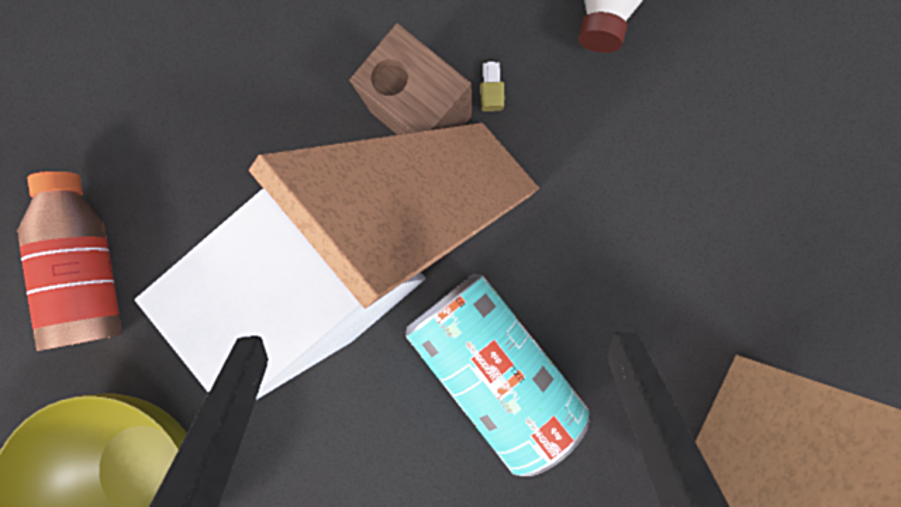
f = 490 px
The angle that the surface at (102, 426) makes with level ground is 38°.
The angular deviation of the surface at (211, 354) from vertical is 90°.
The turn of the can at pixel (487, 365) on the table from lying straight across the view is 52°.
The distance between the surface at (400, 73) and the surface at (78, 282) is 0.264 meters.
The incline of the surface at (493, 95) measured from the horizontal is 2°.
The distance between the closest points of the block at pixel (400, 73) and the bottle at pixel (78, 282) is 0.215 meters.
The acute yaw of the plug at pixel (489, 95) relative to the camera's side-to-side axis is 88°.
